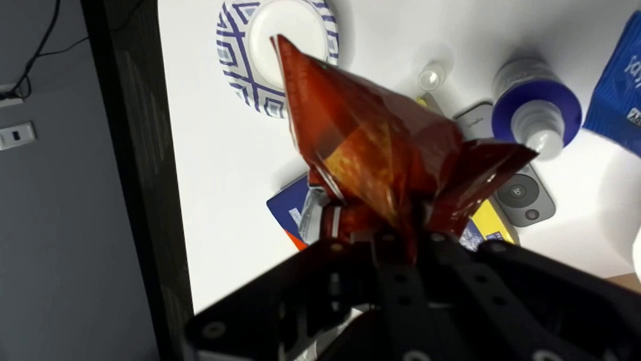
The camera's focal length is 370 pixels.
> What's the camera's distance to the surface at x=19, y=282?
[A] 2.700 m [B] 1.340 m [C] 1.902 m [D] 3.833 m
B
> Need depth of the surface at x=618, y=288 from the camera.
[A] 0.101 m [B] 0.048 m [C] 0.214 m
A
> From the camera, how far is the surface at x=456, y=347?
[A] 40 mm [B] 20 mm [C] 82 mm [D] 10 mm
C
